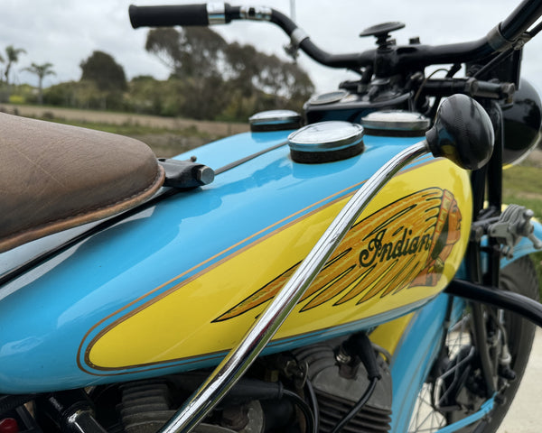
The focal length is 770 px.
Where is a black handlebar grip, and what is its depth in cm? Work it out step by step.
Position in the image: (168, 15)
Opposite edges: (130, 16), (207, 14)
Span in the image = √((207 − 130)² + (16 − 14)²) = 77 px
True span ≈ 11.5 cm
Distance = focal length × true span / span in the image = 770 × 11.5 / 77 = 115.0 cm
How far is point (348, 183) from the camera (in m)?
0.836
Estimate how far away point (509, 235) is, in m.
1.084
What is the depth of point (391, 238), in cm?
85.6
